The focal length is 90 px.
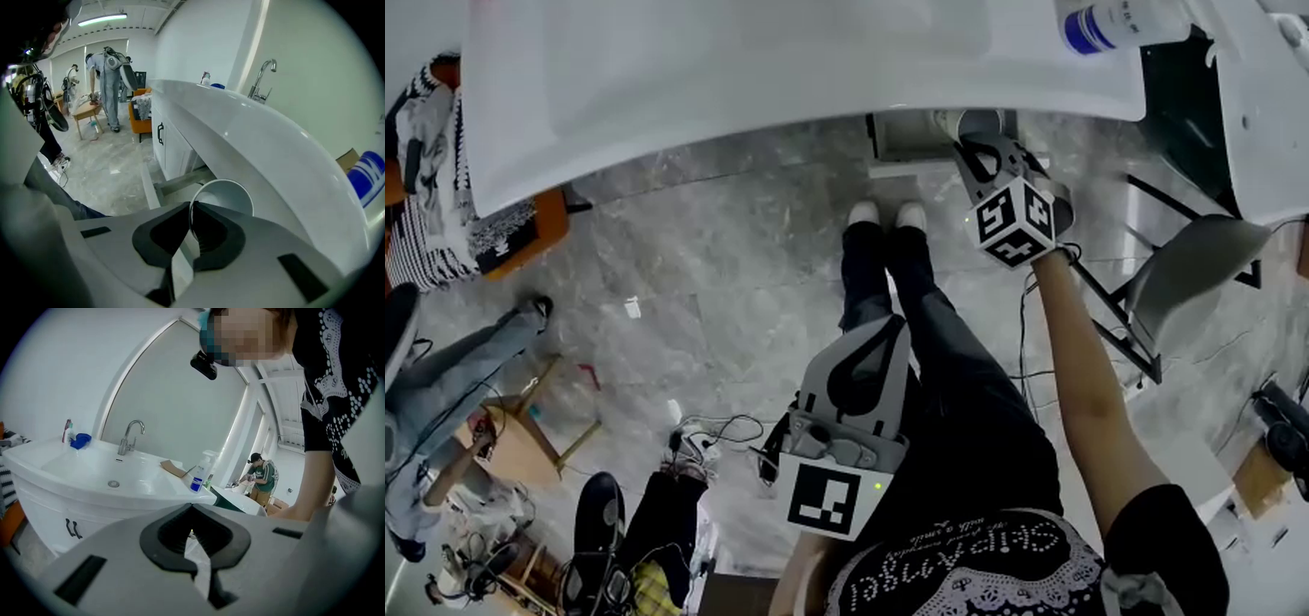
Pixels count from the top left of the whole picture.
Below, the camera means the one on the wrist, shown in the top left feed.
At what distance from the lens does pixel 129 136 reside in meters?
1.21

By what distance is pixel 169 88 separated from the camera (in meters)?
0.20

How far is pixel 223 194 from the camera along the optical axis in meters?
0.12

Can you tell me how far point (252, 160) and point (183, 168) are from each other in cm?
26.8

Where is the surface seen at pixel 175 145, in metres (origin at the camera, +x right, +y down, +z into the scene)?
(-0.067, -0.040, 0.344)

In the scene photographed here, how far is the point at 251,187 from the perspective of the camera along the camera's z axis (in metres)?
0.11

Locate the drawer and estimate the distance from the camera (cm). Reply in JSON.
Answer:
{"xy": [180, 184], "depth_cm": 25.5}

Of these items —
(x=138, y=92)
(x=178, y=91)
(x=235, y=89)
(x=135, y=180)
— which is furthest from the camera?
(x=138, y=92)

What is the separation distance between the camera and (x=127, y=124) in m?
1.43

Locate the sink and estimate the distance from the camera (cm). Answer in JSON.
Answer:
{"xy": [259, 138], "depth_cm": 6.2}

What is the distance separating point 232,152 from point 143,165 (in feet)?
0.56

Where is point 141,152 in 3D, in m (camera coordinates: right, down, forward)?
(-0.635, -0.039, 1.033)

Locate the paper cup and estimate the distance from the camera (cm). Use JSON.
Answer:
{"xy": [224, 193], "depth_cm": 12.4}

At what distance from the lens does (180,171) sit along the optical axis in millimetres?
350

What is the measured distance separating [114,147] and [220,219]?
1422mm

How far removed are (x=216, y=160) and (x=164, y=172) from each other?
61.4 centimetres

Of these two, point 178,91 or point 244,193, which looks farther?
point 178,91

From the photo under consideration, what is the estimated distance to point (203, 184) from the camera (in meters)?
0.31

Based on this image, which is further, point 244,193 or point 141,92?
point 141,92

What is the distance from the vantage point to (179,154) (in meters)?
0.33
